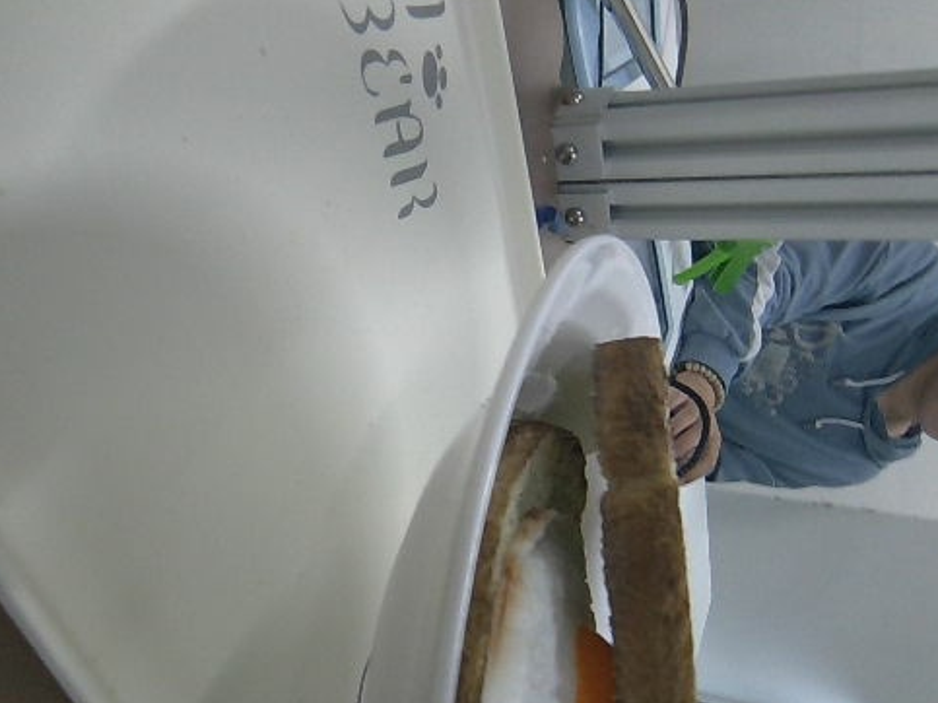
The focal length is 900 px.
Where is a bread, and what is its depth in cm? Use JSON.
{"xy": [639, 505], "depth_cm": 15.4}
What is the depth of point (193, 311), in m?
0.20
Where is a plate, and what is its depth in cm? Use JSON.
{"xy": [593, 300], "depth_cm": 18.6}
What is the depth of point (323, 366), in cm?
23.7
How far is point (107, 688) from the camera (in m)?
0.18
